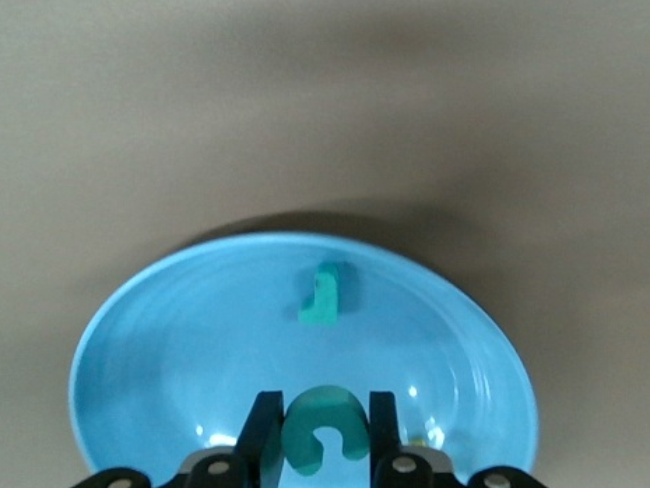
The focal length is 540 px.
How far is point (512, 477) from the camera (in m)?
0.109
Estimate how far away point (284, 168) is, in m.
0.204
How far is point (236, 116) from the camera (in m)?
0.196
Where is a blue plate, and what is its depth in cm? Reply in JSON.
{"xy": [203, 333], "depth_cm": 23.0}
